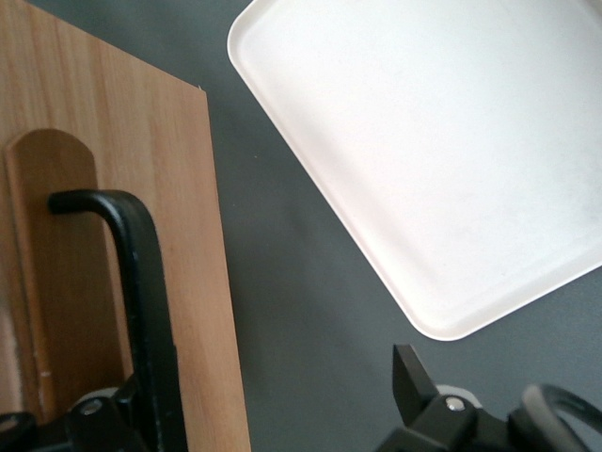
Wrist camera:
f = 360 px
1. Depth ordering question: the surface at column 205, row 322 in front of the surface at column 310, row 98 relative to the camera?
A) No
B) Yes
B
2. Tell me the distance from the camera to the surface at column 389, row 200.
A) 0.348 m
B) 0.194 m
C) 0.626 m
A
3. The surface at column 441, row 293 and the surface at column 163, row 45: distance?
A) 0.403 m
B) 0.588 m
C) 0.277 m
A
4. Quick check: how far is the surface at column 310, row 98 from the surface at column 389, row 200?
A) 0.027 m
B) 0.128 m
C) 0.059 m
B
5. Distance of the surface at column 163, row 45 from the lens?
A) 1.947 m
B) 0.411 m
C) 0.895 m
B
6. How far is the surface at column 527, row 338 away from the surface at column 205, row 322?
A) 0.286 m
B) 0.446 m
C) 0.697 m
A
7. Determine whether the surface at column 295, row 317 or the surface at column 527, row 338 is closer to the camera.
A) the surface at column 295, row 317
B) the surface at column 527, row 338
B
8. Check: the surface at column 441, row 293 nearer than 0.6 m to camera?
A) Yes
B) No
A
